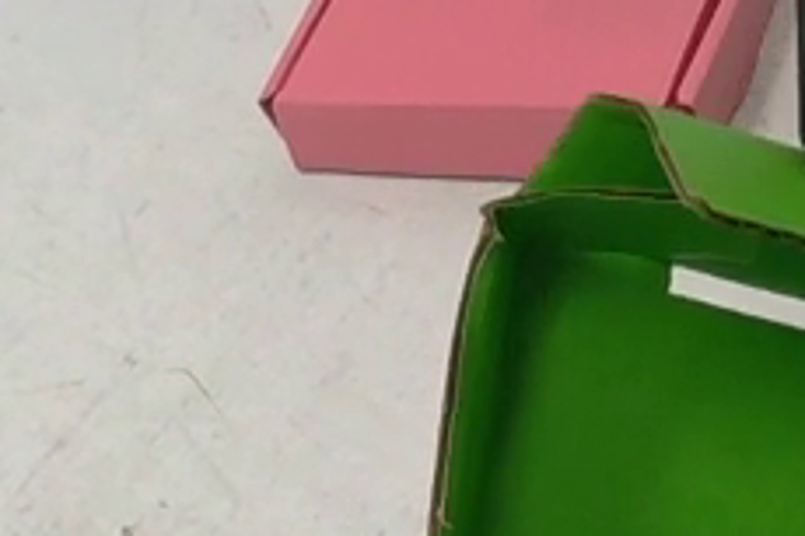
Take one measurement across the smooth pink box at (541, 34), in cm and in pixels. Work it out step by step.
Actual size ~ 13.4 cm
Edge pixels: (285, 49), (764, 22)
Apparent size = sqrt((764 - 285)**2 + (49 - 22)**2) = 480 px
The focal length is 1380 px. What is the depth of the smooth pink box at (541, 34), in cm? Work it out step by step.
Distance from the camera = focal length * actual size / apparent size = 1380 * 13.4 / 480 = 38.5 cm
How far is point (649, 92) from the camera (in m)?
0.327
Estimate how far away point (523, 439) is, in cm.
15.5
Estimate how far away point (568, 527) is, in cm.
15.8
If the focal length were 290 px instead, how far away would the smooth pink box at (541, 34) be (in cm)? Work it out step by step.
Distance from the camera = focal length * actual size / apparent size = 290 * 13.4 / 480 = 8.1 cm
